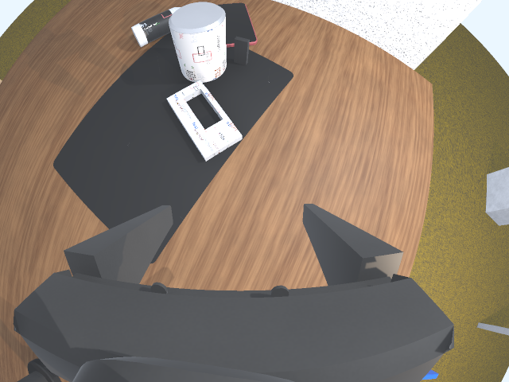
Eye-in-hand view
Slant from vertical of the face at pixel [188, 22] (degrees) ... 90
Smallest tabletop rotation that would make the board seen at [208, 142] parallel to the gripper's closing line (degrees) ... 56
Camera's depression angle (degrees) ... 78
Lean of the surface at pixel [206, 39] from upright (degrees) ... 0
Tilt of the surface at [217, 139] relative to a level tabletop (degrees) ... 0
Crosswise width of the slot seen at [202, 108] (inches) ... 1.1
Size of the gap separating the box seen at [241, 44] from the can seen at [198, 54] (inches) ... 0.5
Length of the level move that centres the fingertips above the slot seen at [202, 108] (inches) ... 6.5
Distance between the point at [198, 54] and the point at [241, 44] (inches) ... 2.9
